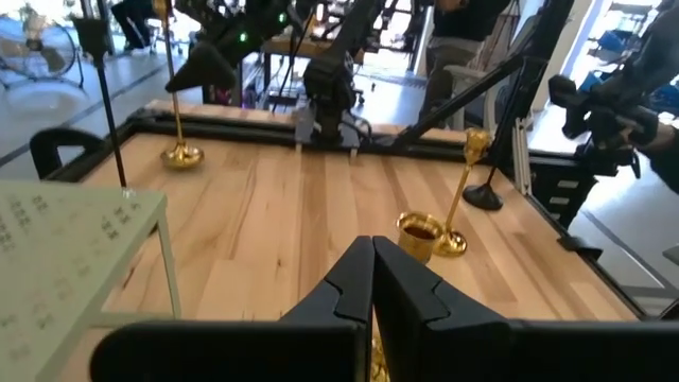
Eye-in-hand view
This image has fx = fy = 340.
Operator: The spot at pixel (494, 183) vs the spot at pixel (285, 232): is the first one nearer the camera?
Robot: no
Operator: Next: the spot at pixel (114, 258) or the spot at pixel (644, 262), which is closer to the camera?
Robot: the spot at pixel (114, 258)
Operator: How far is the spot at pixel (620, 17) from me, looking through this camera?
Robot: 345.3cm
Operator: What's the depth of the spot at pixel (305, 332) in this frame?
Robot: 3.5cm
Operator: Would you say the spot at pixel (463, 105) sits under 90cm away from the camera?
Robot: yes
